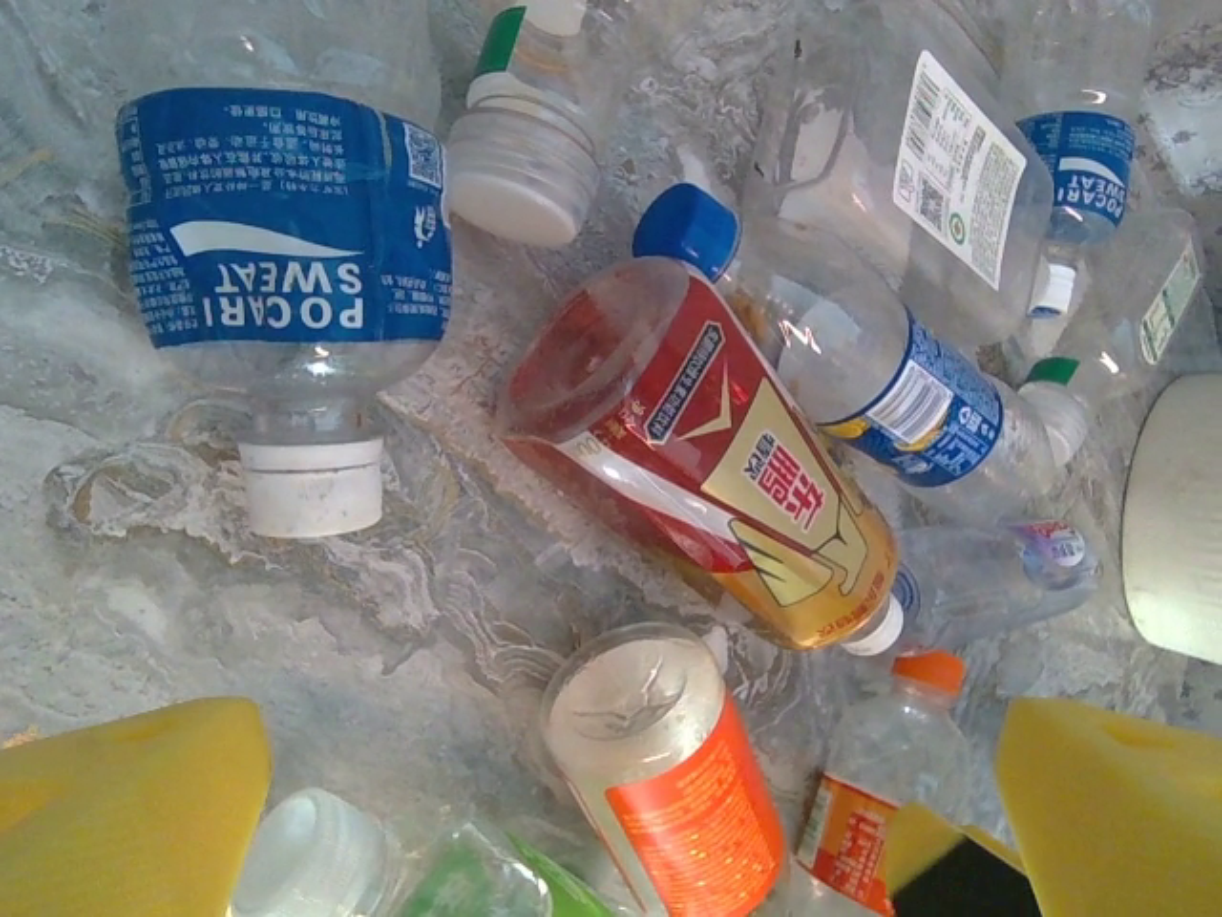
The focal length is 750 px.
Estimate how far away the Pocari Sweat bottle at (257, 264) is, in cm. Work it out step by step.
True size ~ 6.4 cm
Opposite edges: (132, 276), (450, 248)
Size in the image = sqrt((450 - 132)**2 + (276 - 248)**2) = 319 px
Depth = focal length * true size / size in the image = 750 * 6.4 / 319 = 15.0 cm
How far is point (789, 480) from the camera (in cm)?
22.4
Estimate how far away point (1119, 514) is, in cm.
54.1
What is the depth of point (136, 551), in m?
0.181
